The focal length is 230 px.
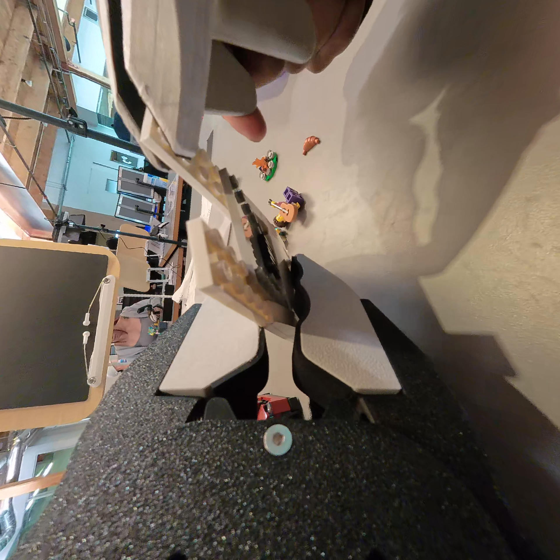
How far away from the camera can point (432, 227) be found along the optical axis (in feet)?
0.38

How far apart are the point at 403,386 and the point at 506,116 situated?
0.387ft

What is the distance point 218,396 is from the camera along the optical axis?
6.5cm

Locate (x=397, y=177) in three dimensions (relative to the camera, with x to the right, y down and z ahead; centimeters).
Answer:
(6.7, -5.9, 13.5)

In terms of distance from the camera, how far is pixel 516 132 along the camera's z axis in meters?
0.09

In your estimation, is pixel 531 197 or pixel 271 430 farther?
pixel 531 197

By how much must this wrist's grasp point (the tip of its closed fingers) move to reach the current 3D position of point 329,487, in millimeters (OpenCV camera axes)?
(10, 48, -101)

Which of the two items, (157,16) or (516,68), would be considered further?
(516,68)

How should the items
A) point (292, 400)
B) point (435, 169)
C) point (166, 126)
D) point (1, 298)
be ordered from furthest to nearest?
point (1, 298) → point (292, 400) → point (435, 169) → point (166, 126)

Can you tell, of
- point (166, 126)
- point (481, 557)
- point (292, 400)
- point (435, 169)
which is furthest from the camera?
point (292, 400)

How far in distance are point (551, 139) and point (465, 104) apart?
0.04 metres

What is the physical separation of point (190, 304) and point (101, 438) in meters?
0.44

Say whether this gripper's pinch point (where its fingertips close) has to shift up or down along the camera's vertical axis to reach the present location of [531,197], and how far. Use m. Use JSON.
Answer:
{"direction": "up", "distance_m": 0.021}

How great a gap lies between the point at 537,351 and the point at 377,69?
0.18 m

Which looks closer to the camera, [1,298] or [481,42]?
[481,42]

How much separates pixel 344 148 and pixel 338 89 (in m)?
0.06

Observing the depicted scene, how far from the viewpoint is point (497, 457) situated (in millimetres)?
88

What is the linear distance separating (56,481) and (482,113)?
7.09m

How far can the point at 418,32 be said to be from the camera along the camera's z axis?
0.440ft

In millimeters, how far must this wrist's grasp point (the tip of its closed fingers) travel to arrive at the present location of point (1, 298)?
588

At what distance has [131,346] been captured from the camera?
1.97 m

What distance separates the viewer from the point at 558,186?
0.271 ft

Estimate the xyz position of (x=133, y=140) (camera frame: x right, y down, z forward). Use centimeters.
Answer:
(-146.1, -138.9, 234.2)

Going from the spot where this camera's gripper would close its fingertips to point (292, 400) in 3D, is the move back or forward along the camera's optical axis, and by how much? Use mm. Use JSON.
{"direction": "forward", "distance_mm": 40}

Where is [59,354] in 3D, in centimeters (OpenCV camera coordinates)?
(-41.2, 13.9, 43.9)

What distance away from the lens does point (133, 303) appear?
7.631ft

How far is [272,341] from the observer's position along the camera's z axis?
0.751 feet
